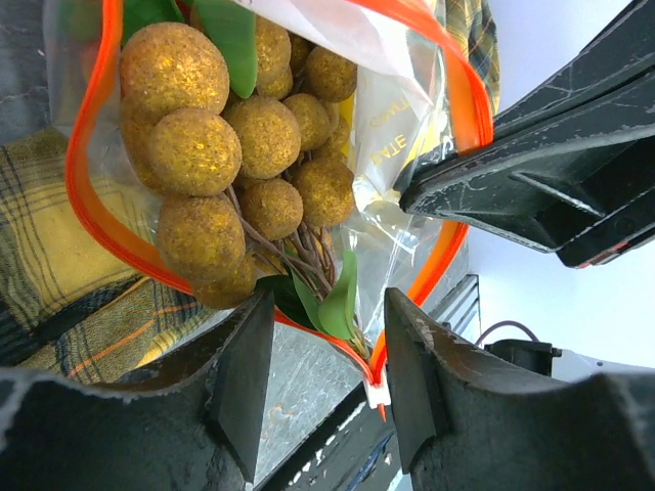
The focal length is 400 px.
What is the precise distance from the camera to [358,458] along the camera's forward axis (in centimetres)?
36.8

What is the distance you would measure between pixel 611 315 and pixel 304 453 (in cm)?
59.8

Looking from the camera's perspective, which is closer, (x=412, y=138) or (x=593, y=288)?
(x=412, y=138)

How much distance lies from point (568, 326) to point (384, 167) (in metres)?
0.71

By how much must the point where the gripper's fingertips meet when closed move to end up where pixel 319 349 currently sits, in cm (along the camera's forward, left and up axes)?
(17.0, 0.9, -6.4)

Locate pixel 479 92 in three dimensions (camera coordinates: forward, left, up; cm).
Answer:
(11.1, -4.1, 4.3)

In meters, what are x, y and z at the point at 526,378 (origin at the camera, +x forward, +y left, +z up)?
(0.069, -0.033, -0.023)

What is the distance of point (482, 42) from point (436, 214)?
51.7 centimetres

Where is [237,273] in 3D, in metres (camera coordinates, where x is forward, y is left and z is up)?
(0.130, 0.031, -0.009)

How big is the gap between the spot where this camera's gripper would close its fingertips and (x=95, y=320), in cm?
9.5

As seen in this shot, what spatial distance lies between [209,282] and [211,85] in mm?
57

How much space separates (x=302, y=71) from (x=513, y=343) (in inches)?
15.84

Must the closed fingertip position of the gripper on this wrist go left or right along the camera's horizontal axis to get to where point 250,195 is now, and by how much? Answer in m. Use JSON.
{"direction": "left", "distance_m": 0.025}

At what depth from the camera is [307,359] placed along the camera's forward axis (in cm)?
30.5

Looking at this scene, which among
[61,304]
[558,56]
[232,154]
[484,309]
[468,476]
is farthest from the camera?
[484,309]

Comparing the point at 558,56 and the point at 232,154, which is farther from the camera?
the point at 558,56

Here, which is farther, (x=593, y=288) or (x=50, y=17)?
(x=593, y=288)

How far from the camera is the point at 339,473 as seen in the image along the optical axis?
1.120 ft

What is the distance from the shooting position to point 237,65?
4.71 inches

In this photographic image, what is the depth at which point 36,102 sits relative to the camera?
154 mm

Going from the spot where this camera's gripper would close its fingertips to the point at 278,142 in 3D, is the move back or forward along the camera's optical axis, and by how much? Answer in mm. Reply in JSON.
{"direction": "back", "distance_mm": 25}

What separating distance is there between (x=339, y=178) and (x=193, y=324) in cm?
11.9

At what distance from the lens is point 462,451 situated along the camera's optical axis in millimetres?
62

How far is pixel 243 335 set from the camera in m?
0.10

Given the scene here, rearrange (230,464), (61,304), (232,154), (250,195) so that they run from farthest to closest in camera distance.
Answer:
(61,304) → (250,195) → (232,154) → (230,464)

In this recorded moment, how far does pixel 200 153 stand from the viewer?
10.2 centimetres

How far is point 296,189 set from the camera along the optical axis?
0.477 feet
